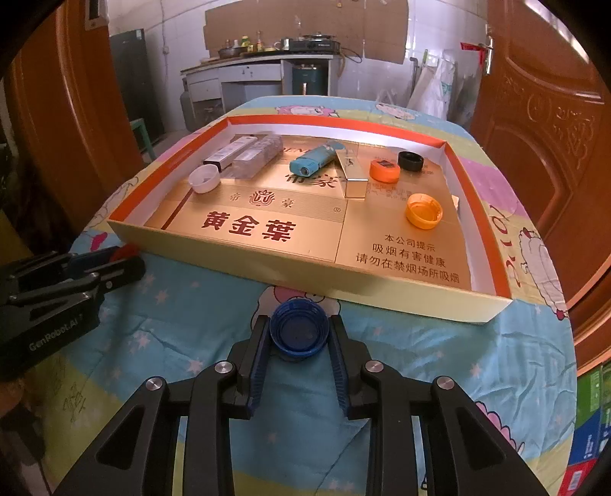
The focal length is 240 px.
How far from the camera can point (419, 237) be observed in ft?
0.531

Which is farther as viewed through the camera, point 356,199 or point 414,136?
point 414,136

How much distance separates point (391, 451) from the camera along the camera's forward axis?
0.040 m

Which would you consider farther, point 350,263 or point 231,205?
point 231,205

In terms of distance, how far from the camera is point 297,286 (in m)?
0.135

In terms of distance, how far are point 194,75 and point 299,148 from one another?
6.107ft

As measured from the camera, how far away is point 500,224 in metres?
0.180

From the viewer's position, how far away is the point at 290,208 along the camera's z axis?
0.597 ft

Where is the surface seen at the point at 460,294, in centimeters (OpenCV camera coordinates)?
(8.1, 1.7, 10.0)

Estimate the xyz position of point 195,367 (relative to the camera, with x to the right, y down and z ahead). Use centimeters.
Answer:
(-5.8, 5.8, 11.1)

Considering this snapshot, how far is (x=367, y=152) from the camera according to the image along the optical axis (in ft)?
0.811

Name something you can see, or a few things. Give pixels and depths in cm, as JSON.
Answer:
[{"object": "black cap", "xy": [411, 160], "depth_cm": 21.5}, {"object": "blue cap", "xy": [299, 330], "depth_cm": 11.6}]

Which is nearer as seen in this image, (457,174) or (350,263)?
(350,263)

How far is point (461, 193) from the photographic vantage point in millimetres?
180

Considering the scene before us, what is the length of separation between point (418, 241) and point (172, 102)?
2.924 m

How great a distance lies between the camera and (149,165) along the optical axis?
0.263 meters

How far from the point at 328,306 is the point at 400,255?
64mm

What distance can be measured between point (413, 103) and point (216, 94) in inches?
55.83
